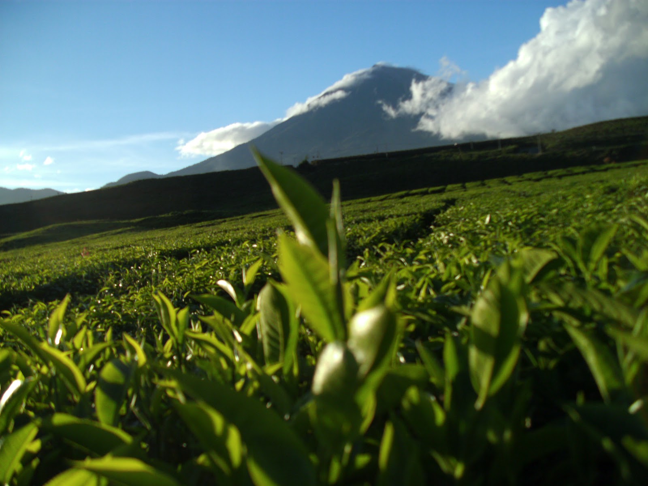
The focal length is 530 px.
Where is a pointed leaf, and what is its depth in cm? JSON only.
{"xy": [495, 333], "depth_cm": 23.2}
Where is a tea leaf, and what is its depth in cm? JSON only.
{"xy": [297, 203], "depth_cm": 21.1}
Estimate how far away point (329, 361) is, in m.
0.201
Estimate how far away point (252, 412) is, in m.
0.220
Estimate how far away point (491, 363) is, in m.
0.232
